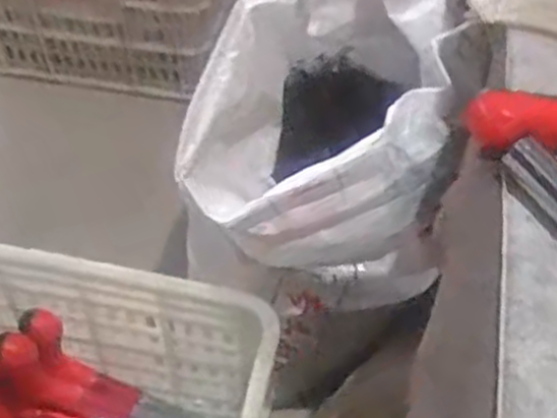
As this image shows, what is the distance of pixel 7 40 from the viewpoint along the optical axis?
1427 mm

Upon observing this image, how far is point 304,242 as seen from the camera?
29.66 inches

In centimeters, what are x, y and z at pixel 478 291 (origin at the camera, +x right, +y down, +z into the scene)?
(12.0, 4.9, 45.1)

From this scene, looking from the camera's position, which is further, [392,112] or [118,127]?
[118,127]

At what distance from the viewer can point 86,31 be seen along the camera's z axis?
1344 millimetres

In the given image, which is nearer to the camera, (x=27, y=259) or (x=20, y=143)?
(x=27, y=259)

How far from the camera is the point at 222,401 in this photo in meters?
0.943

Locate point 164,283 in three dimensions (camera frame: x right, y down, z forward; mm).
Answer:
(-112, 74, 773)

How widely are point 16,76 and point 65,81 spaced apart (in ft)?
0.318

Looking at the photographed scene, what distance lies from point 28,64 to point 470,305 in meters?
1.202

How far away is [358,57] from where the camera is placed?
3.391ft

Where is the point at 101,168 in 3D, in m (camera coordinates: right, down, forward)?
(-0.355, -0.079, 1.621)

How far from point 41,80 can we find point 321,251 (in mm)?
920

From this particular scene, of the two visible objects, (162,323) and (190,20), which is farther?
(190,20)

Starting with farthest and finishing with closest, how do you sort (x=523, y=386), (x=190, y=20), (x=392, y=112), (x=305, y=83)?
(x=190, y=20)
(x=305, y=83)
(x=392, y=112)
(x=523, y=386)

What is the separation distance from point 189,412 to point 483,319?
610mm

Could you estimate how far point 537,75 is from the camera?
1.946 feet

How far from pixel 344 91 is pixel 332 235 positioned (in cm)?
40.2

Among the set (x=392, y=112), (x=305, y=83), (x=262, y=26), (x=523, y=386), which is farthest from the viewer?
(x=305, y=83)

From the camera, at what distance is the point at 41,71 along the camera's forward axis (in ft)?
4.809

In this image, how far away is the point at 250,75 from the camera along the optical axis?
2.720ft

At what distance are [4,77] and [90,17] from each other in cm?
29.9

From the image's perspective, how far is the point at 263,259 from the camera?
0.772 metres
